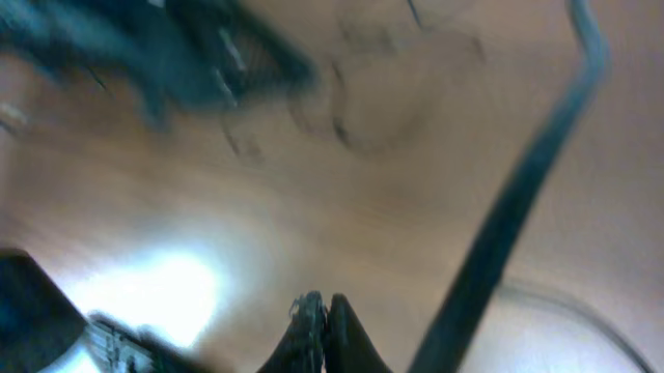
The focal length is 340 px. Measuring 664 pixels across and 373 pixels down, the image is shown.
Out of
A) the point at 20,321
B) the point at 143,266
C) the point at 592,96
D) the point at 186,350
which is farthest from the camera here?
the point at 143,266

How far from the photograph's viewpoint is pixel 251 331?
0.52 meters

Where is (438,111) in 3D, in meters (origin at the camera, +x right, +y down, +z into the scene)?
(0.147, -0.099, 0.451)

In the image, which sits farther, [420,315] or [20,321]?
[420,315]

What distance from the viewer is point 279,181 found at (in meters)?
0.52

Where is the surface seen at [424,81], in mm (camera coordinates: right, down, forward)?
(131, -143, 461)

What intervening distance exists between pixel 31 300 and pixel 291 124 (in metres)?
0.37

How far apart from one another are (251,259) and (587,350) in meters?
0.45

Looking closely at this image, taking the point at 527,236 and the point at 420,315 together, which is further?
the point at 420,315

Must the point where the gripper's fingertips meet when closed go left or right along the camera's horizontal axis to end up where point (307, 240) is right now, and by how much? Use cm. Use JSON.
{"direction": "left", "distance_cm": 3.1}

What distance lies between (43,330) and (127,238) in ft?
1.40

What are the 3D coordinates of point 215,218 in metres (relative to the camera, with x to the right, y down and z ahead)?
(-0.188, 0.054, 0.555)

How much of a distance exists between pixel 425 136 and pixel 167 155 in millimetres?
445

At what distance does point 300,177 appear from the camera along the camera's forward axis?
51.0cm

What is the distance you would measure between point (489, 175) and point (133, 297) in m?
0.62

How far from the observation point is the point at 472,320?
417 mm

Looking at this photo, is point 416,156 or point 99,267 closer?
point 416,156

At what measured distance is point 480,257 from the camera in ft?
1.38

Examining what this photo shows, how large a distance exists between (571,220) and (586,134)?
0.339 ft

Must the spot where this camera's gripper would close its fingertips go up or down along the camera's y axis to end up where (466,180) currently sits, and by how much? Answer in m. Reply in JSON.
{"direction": "up", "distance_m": 0.041}

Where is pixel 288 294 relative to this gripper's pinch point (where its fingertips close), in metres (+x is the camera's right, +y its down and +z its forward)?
(-0.059, 0.129, 0.407)

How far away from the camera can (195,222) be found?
0.57 meters

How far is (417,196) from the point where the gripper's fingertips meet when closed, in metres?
0.38

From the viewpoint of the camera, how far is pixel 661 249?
36.2 centimetres

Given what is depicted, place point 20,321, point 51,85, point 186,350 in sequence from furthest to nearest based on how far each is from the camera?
point 51,85, point 186,350, point 20,321

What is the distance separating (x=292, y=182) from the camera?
51.4cm

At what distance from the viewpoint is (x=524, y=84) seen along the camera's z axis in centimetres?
41.9
